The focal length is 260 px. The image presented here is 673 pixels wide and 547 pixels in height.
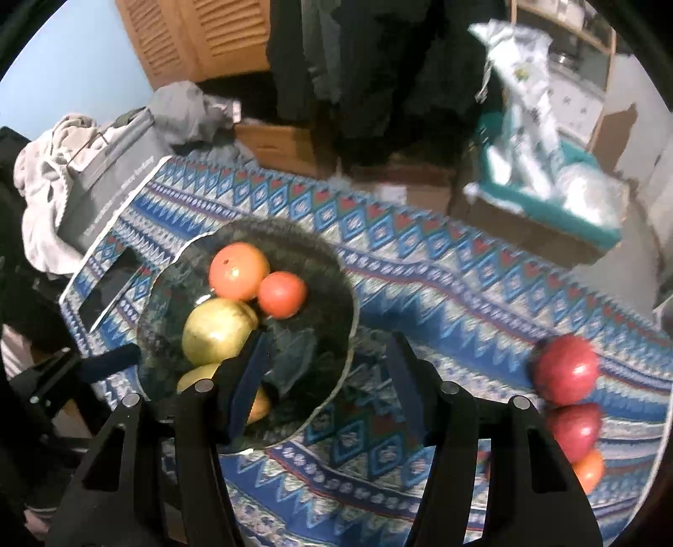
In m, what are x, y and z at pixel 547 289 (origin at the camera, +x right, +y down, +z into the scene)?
(0.253, 0.020, 0.216)

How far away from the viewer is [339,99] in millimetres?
430

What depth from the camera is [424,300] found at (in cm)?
22.2

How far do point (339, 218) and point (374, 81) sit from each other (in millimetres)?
295

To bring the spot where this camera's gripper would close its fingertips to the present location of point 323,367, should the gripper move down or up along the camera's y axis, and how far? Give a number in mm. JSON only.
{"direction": "down", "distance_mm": 52}

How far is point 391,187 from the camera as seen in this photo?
62.2 centimetres

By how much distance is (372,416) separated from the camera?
18.5 centimetres

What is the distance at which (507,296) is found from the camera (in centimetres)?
22.8

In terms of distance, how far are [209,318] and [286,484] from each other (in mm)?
167

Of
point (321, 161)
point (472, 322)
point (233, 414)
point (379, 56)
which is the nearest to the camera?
point (233, 414)

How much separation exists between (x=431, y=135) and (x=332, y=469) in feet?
2.05

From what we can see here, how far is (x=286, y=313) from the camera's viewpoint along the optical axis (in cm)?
24.5

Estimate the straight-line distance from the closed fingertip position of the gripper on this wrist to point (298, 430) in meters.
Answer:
0.09

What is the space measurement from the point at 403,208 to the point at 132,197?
51.0 cm

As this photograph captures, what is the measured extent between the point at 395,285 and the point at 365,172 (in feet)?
1.75

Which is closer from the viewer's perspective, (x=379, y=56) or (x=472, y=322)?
(x=472, y=322)

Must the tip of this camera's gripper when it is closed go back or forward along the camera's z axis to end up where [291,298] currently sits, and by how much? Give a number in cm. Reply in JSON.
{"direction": "forward", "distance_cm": 11.2}

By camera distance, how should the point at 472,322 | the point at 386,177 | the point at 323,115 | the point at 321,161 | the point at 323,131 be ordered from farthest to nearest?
the point at 321,161 → the point at 323,131 → the point at 386,177 → the point at 323,115 → the point at 472,322

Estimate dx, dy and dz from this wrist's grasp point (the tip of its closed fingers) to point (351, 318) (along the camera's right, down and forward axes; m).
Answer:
(0.019, 0.000, 0.075)

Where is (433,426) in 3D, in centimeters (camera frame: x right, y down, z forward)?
(3.2, 4.5, 6.2)

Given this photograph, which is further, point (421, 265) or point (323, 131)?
point (323, 131)

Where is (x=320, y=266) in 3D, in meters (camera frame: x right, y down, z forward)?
(-0.005, -0.005, 0.252)

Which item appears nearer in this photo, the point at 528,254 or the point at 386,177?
the point at 528,254

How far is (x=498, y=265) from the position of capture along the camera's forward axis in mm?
238

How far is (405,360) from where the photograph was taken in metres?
0.09

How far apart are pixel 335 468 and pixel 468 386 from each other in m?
0.14

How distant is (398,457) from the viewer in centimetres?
17.0
